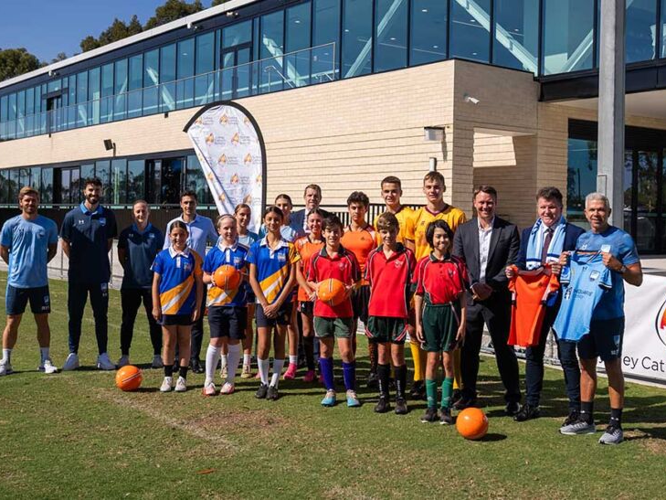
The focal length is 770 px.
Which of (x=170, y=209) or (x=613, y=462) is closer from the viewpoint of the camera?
(x=613, y=462)

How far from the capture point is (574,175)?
1921cm

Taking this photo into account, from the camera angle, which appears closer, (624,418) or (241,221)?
(624,418)

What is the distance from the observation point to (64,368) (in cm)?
875

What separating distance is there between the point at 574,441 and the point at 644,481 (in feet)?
3.13

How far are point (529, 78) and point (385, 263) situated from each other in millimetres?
12790

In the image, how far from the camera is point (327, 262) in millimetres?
7239

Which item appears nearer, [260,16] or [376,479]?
[376,479]

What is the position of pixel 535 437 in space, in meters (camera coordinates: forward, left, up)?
(6.22, -1.64, -1.52)

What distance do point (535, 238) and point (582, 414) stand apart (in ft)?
5.02

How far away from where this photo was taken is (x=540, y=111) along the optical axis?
60.9ft

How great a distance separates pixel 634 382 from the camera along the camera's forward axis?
855cm

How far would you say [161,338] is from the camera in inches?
355

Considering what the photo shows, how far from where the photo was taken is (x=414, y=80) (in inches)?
710

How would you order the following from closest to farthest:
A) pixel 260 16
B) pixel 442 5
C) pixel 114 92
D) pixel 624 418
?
pixel 624 418 < pixel 442 5 < pixel 260 16 < pixel 114 92

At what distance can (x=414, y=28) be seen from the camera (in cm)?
1976

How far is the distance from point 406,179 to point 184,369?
11202 millimetres

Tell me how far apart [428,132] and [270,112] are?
6.85m

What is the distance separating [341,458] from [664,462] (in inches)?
92.5

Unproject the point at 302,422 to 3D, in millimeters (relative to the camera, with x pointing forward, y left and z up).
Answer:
(6621, 259, -1486)

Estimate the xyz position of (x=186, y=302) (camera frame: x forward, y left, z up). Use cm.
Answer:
(779, 148, -53)

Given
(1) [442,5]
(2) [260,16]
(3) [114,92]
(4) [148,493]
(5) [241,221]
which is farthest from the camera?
(3) [114,92]

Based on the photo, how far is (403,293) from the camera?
6.91m
